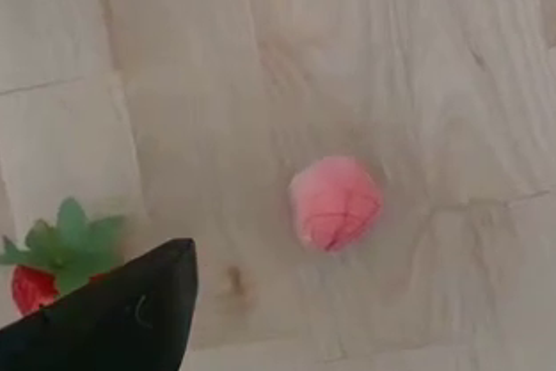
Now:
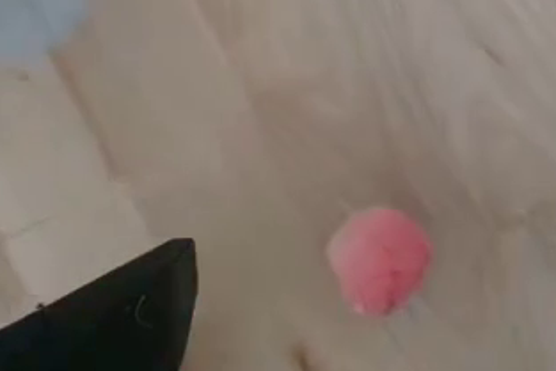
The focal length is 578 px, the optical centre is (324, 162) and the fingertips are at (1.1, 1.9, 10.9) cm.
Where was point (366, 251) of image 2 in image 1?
[328, 189]
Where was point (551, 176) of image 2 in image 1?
[496, 177]
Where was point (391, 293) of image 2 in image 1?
[337, 233]
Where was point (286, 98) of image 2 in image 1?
[289, 43]
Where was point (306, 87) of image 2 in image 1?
[309, 39]
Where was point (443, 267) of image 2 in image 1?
[383, 227]
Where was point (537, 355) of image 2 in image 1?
[440, 324]
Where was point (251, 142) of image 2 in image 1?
[247, 72]
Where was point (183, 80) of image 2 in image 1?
[203, 0]
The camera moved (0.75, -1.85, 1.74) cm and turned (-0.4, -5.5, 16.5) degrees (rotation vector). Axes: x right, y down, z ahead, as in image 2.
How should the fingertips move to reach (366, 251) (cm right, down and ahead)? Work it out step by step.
In image 1: (328, 189)
Lens distortion: small
With the camera's turn undone = (328, 189) rotated by (0.4, 5.5, -16.5) degrees = (390, 175)
Disparity in y = 175 - 251 = -76 px
Pixels from centre = 175 - 162 = 13 px
Depth = (focal length · move down - pixels from centre · move ahead) / disparity = (578 · (-1.85) - 13 · 1.74) / (-76) = (-1069.3 - 22.62) / (-76) = -1091.92 / (-76) = 14.4 cm
Right of the camera = (x - centre x) · depth / focal length = (366 - 324) · 14.4 / 578 = 1.0 cm
Down from the camera = (y - centre y) · depth / focal length = (251 - 162) · 14.4 / 578 = 2.2 cm
From the fingertips = (right, down, depth) - fingertips = (1.0, 2.2, 14.4) - (1.1, 1.9, 10.9) = (-0.1, 0.3, 3.5) cm
Between the fingers? no
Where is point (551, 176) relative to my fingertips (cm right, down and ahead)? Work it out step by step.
In image 1: (496, 177)
Lens distortion: small
With the camera's turn undone = (496, 177) rotated by (0.4, 5.5, -16.5) degrees = (554, 114)
Disparity in y = 114 - 176 = -62 px
Pixels from centre = 114 - 162 = -48 px
Depth = (focal length · move down - pixels from centre · move ahead) / disparity = (578 · (-1.85) - (-48) · 1.74) / (-62) = (-1069.3 - (-83.52)) / (-62) = -985.78 / (-62) = 15.9 cm
Right of the camera = (x - centre x) · depth / focal length = (551 - 324) · 15.9 / 578 = 6.2 cm
Down from the camera = (y - centre y) · depth / focal length = (176 - 162) · 15.9 / 578 = 0.4 cm
From the fingertips = (right, down, depth) - fingertips = (6.2, 0.4, 15.9) - (1.1, 1.9, 10.9) = (5.1, -1.5, 5.0) cm
Between the fingers? no
